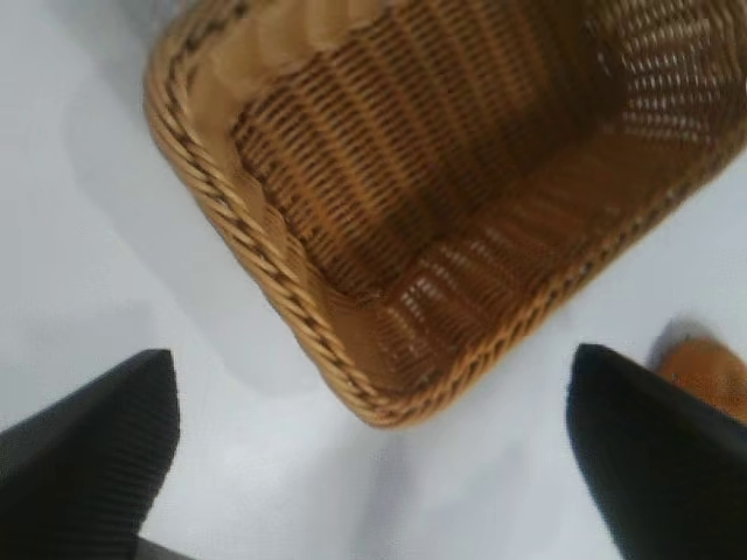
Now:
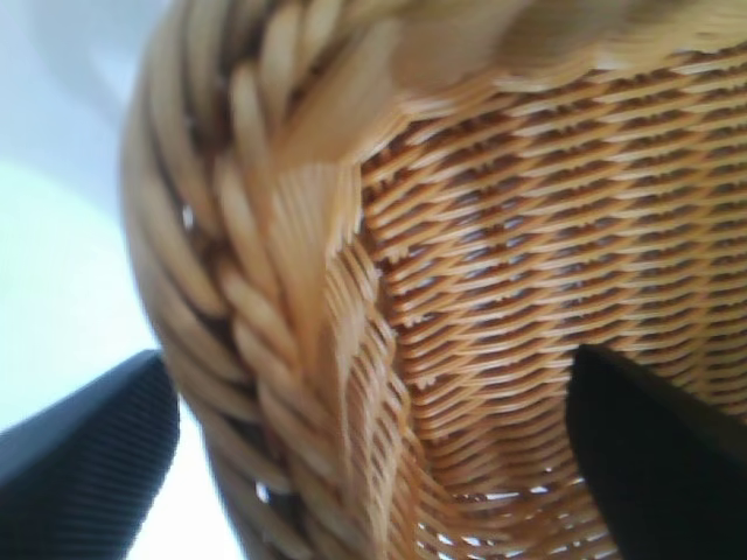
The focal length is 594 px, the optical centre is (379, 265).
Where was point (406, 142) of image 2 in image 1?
[246, 114]
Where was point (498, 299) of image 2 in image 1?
[324, 177]
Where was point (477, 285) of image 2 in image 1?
[310, 173]
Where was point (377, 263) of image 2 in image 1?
[257, 178]
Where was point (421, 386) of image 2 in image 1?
[306, 237]
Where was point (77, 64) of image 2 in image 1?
[73, 132]
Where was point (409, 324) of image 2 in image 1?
[285, 206]
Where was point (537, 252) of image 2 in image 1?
[333, 148]
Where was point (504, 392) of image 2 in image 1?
[349, 227]
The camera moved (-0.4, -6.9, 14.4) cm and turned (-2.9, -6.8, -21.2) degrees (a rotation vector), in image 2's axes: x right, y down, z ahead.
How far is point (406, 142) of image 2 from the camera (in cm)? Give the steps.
Match in image 1: (246, 114)
Lens distortion: small
With the camera's turn undone = (246, 114) rotated by (2.9, 6.8, 21.2) degrees = (384, 59)
Shift in y = 59 - 142 = -83 px
Pixels from centre = 59 - 265 = -206 px
Depth = (focal length * move down - pixels from centre * move ahead) / shift = (594 * (-6.9) - (-206) * 14.4) / (-83) = (-4098.6 - (-2966.4)) / (-83) = -1132.2 / (-83) = 13.6 cm
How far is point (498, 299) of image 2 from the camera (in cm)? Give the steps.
Match in image 1: (324, 177)
Lens distortion: small
With the camera's turn undone = (324, 177) rotated by (2.9, 6.8, 21.2) degrees = (434, 146)
Shift in y = 146 - 299 = -153 px
Pixels from centre = 146 - 265 = -119 px
Depth = (focal length * move down - pixels from centre * move ahead) / shift = (594 * (-6.9) - (-119) * 14.4) / (-153) = (-4098.6 - (-1713.6)) / (-153) = -2385 / (-153) = 15.6 cm
